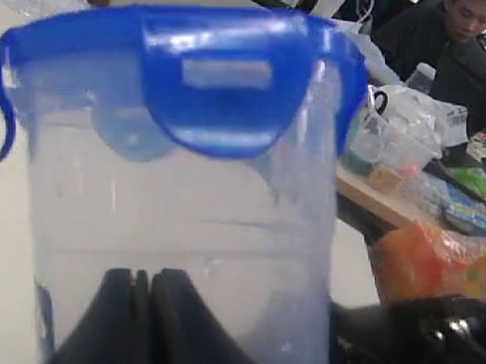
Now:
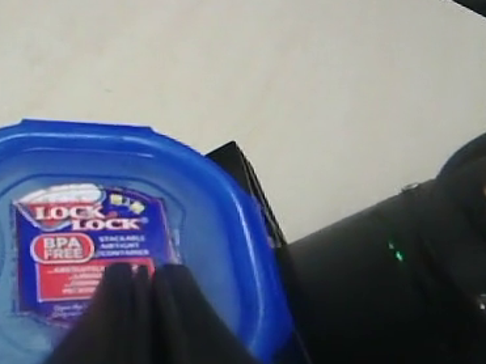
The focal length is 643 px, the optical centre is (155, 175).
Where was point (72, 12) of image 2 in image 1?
out of view
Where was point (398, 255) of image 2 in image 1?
out of view
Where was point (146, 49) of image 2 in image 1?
[23, 225]
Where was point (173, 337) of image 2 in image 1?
on the gripper
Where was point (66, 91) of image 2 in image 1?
out of view
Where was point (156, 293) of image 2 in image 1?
on the gripper
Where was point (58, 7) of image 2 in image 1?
out of view
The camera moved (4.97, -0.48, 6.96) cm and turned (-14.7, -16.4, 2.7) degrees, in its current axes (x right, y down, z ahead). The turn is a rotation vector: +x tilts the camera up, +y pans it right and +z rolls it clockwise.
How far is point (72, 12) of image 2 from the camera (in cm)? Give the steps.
Same point in image 1: out of view, so can't triangulate
Depth by eye ~ 44.7 cm
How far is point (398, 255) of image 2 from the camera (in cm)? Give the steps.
Same point in image 1: out of view, so can't triangulate
Depth by eye ~ 16.6 cm
